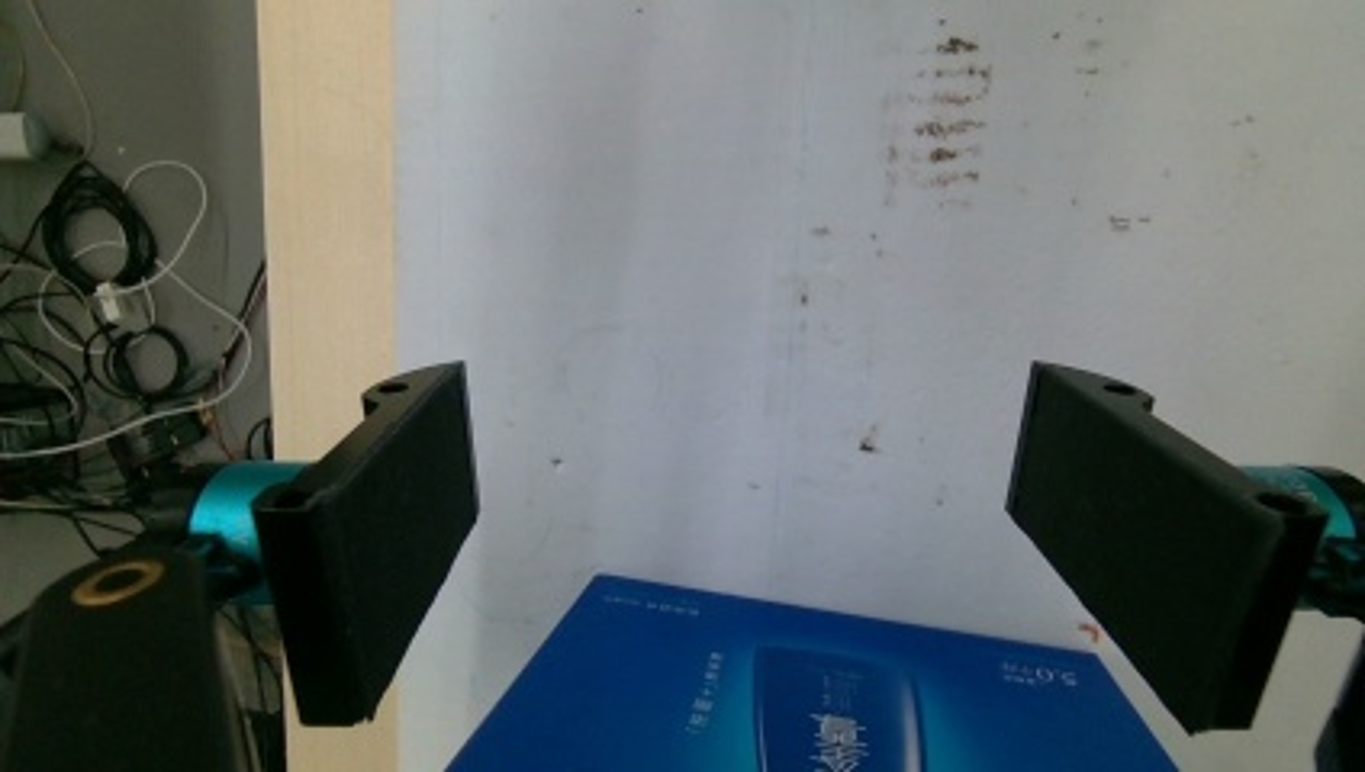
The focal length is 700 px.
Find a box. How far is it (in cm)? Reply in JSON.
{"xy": [806, 689], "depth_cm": 27.7}
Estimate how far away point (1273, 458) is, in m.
0.300
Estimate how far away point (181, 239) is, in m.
1.104
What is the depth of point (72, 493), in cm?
124.3
